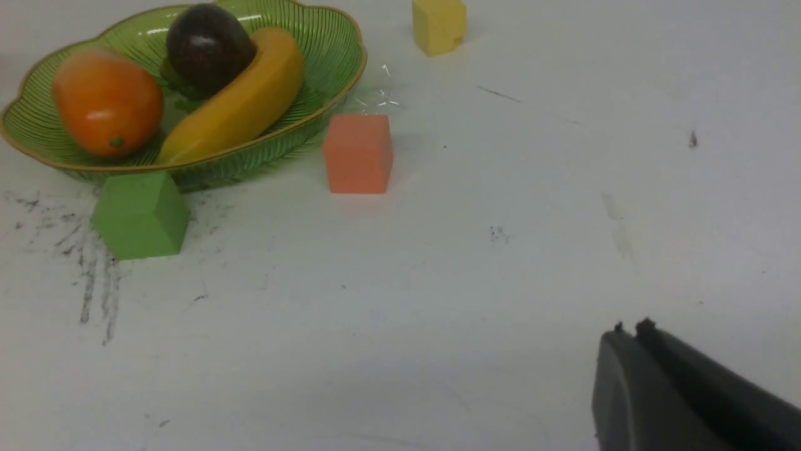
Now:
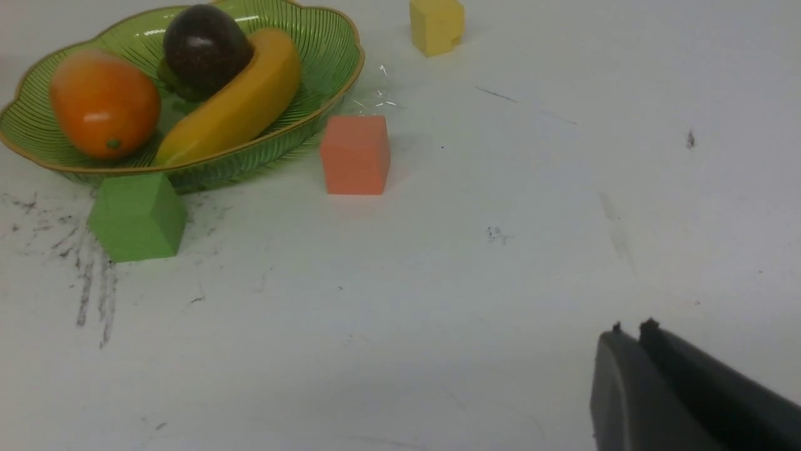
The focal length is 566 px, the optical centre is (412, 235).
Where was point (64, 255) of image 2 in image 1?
[67, 253]
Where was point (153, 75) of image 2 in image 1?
[155, 74]
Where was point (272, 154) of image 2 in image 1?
[275, 153]
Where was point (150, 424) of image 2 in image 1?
[153, 421]
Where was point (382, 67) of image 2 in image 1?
[384, 67]
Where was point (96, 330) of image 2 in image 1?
[98, 328]
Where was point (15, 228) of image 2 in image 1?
[18, 225]
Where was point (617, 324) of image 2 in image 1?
[619, 324]
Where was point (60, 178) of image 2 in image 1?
[63, 176]
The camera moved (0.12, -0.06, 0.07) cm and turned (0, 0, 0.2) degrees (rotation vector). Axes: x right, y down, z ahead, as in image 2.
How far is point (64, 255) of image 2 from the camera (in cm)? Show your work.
In image 1: (67, 253)
Lens distortion: small
With the camera's turn undone = (67, 253) rotated by (0, 0, -0.2) degrees = (67, 254)
Shift in x = 67 - 64 = 3 px, too small to triangulate
Depth by eye: about 33.4 cm
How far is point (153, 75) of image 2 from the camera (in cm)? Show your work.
In image 1: (155, 74)
Lens distortion: small
With the camera's turn undone = (155, 74) rotated by (0, 0, -0.2) degrees = (154, 75)
Shift in x = 154 - 153 = 1 px, too small to triangulate
Depth by eye: about 47.0 cm
